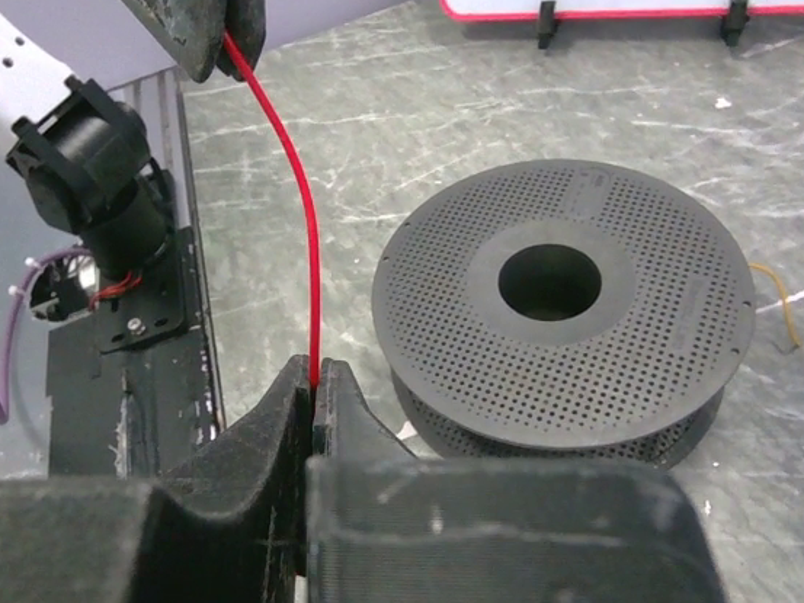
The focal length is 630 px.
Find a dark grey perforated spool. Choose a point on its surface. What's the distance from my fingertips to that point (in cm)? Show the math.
Where the fingertips would meet: pixel (321, 374), depth: about 14.9 cm
Dark grey perforated spool: pixel (563, 286), depth: about 36.6 cm
Forward = object depth - fingertip depth = 36.6 - 14.9 = 21.7 cm
Right of the fingertips: about 13.2 cm
Down from the fingertips: about -2.3 cm
Straight-line distance = sqrt(forward^2 + right^2 + down^2) = sqrt(21.7^2 + 13.2^2 + (-2.3)^2) = 25.5 cm
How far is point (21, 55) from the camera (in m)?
0.40
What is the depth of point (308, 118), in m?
0.61
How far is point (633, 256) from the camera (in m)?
0.34
